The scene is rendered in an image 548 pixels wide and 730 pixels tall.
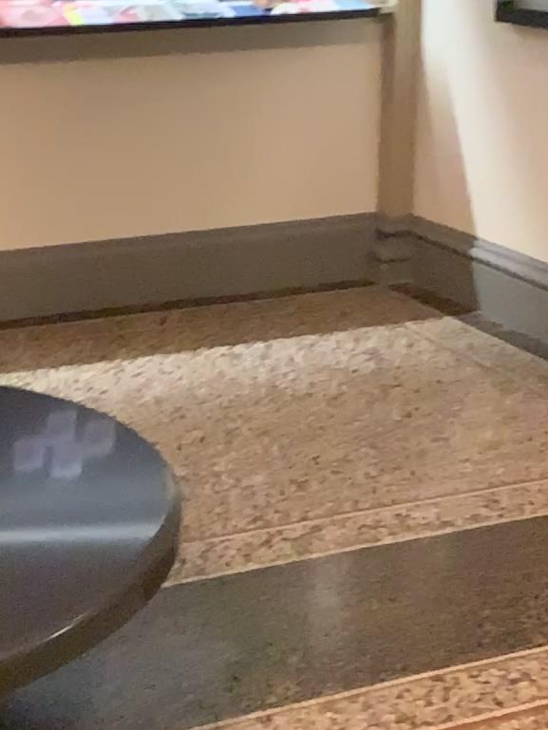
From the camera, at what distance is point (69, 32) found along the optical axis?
16.0 ft

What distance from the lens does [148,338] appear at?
4955mm

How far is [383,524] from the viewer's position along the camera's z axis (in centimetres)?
354

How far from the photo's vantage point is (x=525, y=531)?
3518mm
